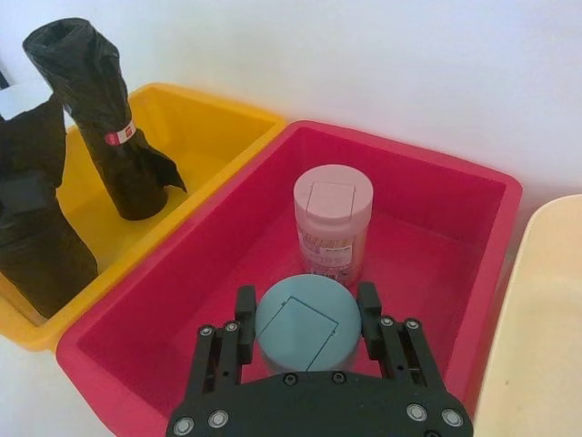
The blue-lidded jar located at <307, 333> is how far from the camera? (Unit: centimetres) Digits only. 15.3
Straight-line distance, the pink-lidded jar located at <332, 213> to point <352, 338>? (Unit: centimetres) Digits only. 8.0
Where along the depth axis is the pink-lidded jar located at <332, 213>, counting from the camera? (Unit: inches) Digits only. 8.3
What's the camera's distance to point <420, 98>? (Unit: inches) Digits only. 10.2
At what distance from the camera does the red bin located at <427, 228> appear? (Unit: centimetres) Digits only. 29.6
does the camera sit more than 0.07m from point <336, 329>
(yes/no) Yes
